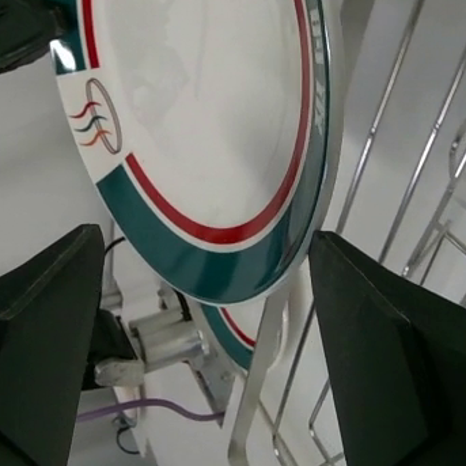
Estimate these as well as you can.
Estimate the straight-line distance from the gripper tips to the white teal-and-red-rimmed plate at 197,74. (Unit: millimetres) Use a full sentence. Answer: The separation between the fingertips and the white teal-and-red-rimmed plate at 197,74 measures 81 mm.
